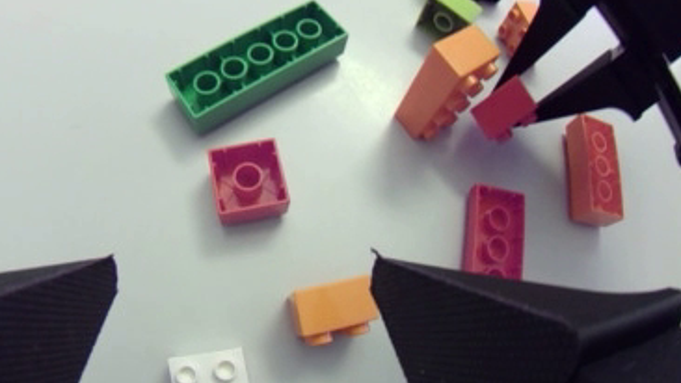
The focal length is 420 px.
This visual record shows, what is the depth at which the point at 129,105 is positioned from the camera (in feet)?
0.724

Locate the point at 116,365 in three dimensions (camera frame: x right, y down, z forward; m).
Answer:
(-0.109, 0.093, 0.182)

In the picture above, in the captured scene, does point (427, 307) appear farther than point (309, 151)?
No

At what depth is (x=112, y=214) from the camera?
0.665 feet

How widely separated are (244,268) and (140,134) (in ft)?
0.315

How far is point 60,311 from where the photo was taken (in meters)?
0.069

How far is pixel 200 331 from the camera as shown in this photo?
196mm

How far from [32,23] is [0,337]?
27.8cm

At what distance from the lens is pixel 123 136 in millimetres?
215

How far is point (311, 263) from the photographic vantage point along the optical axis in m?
0.217

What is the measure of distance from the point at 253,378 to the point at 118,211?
0.114 metres

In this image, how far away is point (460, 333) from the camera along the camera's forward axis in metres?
0.075

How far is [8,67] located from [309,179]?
8.57 inches

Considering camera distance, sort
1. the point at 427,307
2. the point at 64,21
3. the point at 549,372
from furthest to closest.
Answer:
the point at 64,21, the point at 427,307, the point at 549,372

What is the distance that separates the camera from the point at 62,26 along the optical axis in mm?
227

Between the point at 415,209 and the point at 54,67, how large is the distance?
24.1cm

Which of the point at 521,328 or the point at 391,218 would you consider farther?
the point at 391,218

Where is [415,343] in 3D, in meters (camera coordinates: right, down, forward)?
(0.019, 0.035, 0.094)

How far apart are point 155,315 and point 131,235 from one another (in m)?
0.045

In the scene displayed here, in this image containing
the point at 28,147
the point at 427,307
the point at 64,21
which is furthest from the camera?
the point at 64,21

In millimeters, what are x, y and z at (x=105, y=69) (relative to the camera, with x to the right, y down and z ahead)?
(-143, -75, 224)

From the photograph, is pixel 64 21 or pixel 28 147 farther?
pixel 64 21

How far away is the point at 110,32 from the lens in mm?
231
